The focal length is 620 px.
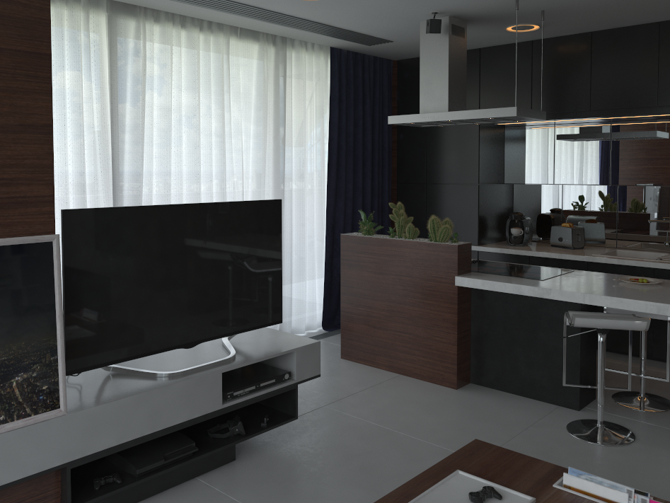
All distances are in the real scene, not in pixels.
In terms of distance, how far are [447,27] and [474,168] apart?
1.63 meters

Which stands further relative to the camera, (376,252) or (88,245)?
(376,252)

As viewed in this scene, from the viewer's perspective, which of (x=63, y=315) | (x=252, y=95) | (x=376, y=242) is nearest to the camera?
(x=63, y=315)

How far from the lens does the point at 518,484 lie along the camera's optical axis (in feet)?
7.49

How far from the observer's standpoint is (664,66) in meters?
4.49

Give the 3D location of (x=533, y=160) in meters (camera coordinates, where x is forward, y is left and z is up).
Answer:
(5.76, -1.85, 0.84)

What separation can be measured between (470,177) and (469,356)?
198cm

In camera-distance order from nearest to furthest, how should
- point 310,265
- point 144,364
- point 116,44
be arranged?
point 144,364, point 116,44, point 310,265

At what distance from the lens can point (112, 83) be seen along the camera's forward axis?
13.4ft

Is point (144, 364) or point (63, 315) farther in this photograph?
point (144, 364)

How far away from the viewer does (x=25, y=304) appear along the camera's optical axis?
2.37 m

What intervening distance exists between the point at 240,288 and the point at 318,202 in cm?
239

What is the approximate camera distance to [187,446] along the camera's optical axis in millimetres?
2969

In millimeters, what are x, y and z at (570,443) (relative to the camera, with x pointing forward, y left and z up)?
(3415, -1254, -1015)

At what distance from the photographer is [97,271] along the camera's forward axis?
9.00 feet

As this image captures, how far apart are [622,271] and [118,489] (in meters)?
3.91

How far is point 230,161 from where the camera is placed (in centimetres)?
484

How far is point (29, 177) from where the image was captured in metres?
2.34

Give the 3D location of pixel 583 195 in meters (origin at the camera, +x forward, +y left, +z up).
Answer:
(5.68, -2.27, 0.51)

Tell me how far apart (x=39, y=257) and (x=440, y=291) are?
2.60 m

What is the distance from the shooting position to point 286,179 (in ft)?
17.5

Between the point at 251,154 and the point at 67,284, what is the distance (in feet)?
8.57

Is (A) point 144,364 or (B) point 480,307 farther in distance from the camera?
(B) point 480,307
